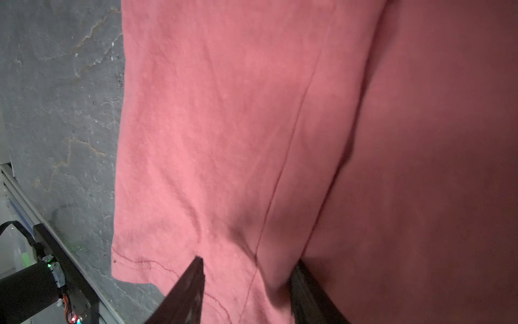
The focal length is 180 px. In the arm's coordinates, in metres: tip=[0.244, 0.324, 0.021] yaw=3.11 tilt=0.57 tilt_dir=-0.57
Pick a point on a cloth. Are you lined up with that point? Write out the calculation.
Cloth: pixel (319, 135)
Going straight down, the gripper lands at: (249, 260)
Offset right in the picture ≈ 0.031 m
Offset up in the picture ≈ 0.063 m
Picture right, in the arm's axes = (cos(yaw), sin(yaw)) = (cos(3.11), sin(3.11)) = (-1.000, 0.032)
Picture up, in the arm's axes = (-sin(yaw), cos(yaw)) = (-0.032, -1.000)
Move = offset right * picture right + offset up * picture up = 0.031 * (-1.000, 0.032) + 0.063 * (-0.032, -1.000) = (-0.033, -0.062) m
New position = tip + move = (0.244, 0.324) + (-0.033, -0.062) = (0.211, 0.262) m
Length of the move = sqrt((-0.033)^2 + (-0.062)^2) = 0.070 m
Lined up (within 0.02 m)? 0.070 >= 0.02, so no
